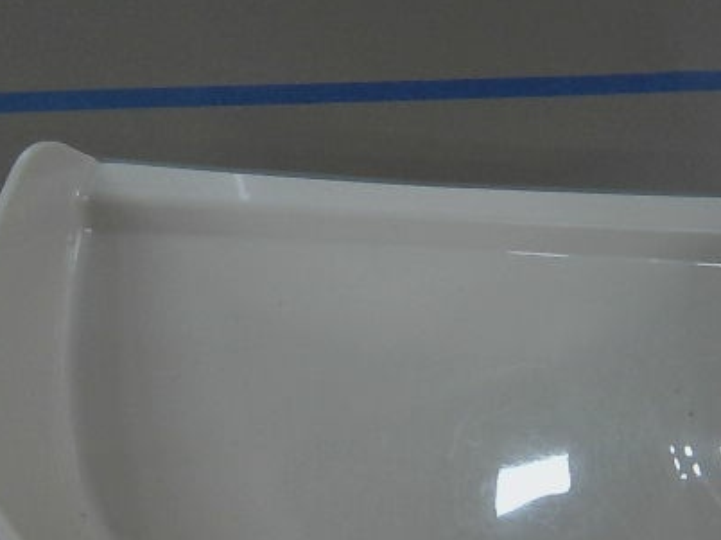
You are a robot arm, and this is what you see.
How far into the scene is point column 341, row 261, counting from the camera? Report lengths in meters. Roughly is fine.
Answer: 0.28 m
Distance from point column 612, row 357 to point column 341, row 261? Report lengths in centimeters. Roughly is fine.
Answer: 9 cm
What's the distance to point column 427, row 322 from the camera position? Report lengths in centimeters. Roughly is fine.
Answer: 27 cm
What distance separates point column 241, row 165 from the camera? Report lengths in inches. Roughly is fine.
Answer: 13 in
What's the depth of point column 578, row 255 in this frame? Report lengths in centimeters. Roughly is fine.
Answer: 28 cm
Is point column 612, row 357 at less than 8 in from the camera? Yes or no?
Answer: no
